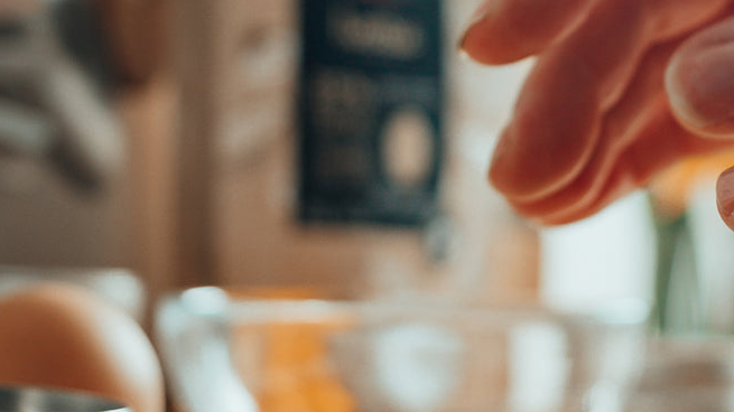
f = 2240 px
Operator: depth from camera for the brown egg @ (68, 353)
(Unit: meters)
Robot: 0.570 meters
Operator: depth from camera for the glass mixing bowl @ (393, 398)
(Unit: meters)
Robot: 0.646 meters
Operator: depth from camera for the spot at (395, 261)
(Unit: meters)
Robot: 0.799 meters
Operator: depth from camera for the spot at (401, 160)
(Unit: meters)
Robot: 0.805 meters
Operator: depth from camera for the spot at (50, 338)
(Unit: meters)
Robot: 0.570 meters
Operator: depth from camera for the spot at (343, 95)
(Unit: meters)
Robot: 0.786 meters
